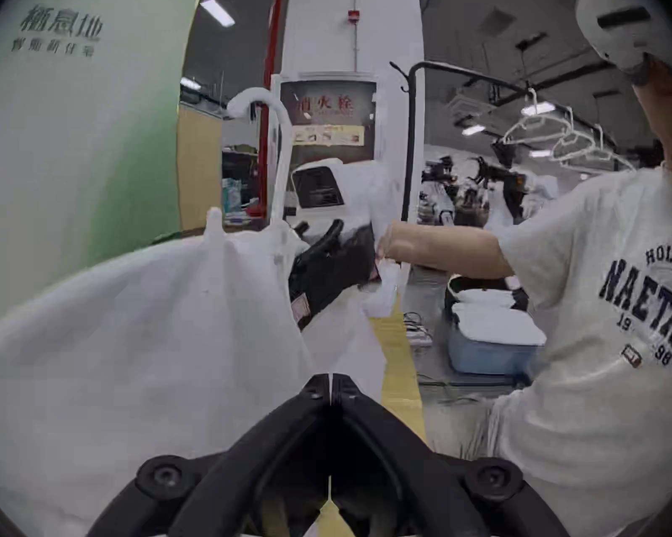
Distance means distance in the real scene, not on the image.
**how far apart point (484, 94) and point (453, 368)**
6.058 m

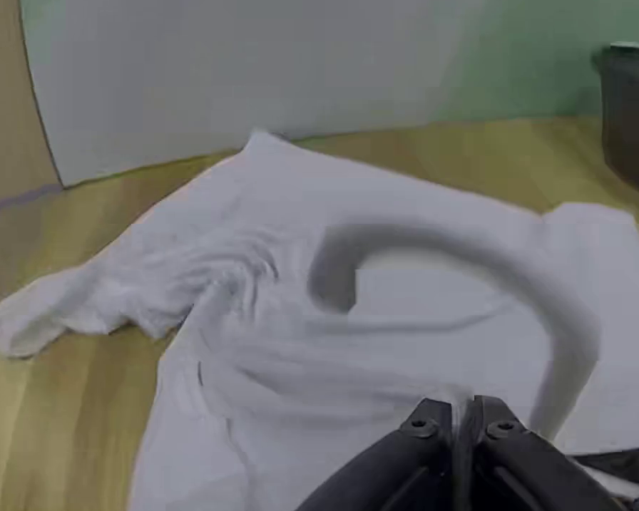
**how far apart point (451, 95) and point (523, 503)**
0.634 m

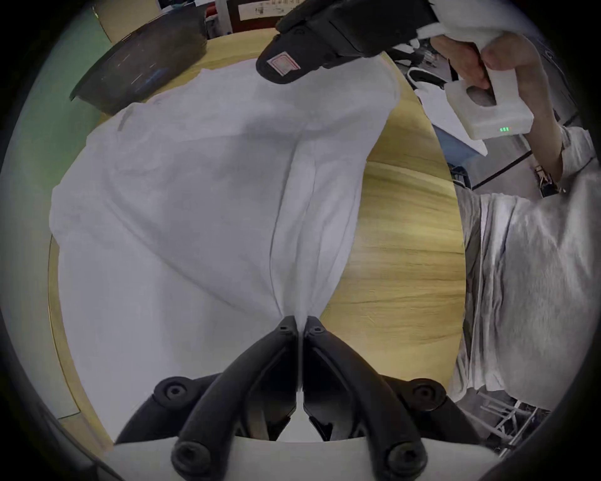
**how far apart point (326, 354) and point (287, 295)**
0.051 m

